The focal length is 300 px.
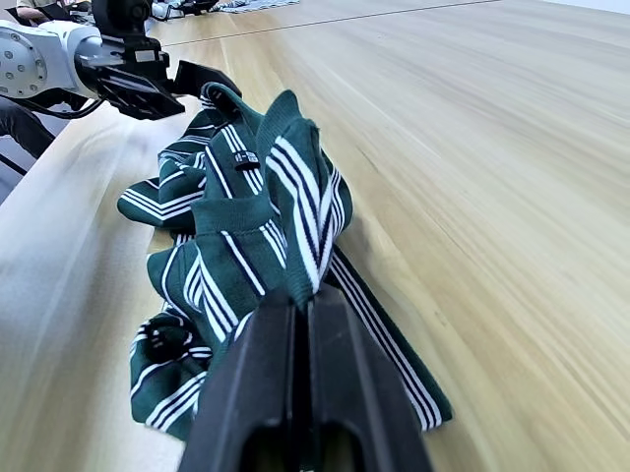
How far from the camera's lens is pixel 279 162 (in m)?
0.106

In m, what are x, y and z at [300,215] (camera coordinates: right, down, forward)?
(-0.004, -0.013, 0.095)

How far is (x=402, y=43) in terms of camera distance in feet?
1.676

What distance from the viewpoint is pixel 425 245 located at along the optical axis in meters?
0.183

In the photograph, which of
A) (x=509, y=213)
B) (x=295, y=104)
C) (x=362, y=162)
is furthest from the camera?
(x=362, y=162)

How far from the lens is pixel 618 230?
6.79 inches

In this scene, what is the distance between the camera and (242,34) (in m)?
0.716

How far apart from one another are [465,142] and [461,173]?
0.051 m

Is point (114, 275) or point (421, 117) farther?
point (421, 117)

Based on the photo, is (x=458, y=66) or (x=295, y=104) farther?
(x=458, y=66)

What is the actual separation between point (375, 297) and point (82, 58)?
0.332 meters

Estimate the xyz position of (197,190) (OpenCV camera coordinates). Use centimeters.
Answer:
(-8.3, -4.6, 21.3)

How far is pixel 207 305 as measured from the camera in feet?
0.429

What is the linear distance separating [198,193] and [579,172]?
27.4 centimetres

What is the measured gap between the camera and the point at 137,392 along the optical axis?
0.132m

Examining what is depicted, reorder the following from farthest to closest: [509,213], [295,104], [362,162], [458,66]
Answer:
[458,66], [362,162], [509,213], [295,104]

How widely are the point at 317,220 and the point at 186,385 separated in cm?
9.5

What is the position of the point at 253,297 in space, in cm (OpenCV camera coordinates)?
(-2.5, 1.8, 12.4)

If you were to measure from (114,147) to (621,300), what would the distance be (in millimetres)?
450

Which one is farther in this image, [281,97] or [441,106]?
[441,106]

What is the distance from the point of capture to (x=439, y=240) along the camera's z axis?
7.27 inches

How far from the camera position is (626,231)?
0.562 ft

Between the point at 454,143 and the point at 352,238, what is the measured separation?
0.147 meters
